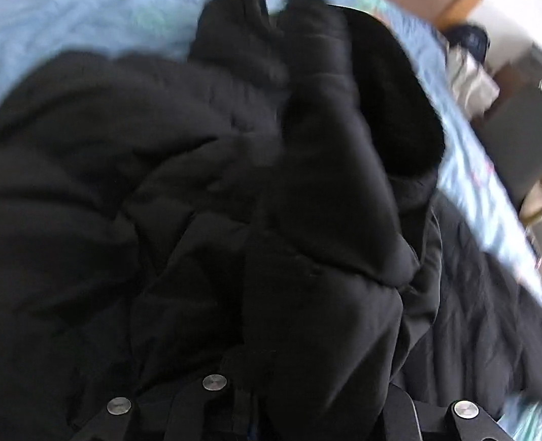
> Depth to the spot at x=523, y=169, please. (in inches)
Looks like 40.2 in.
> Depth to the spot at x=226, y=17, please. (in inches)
Looks like 12.2 in.
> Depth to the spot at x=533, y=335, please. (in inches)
Looks like 12.1 in.
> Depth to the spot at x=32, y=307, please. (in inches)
Looks like 3.8 in.
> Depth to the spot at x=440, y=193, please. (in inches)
Looks like 12.9 in.
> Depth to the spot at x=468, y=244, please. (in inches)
Looks like 12.3 in.
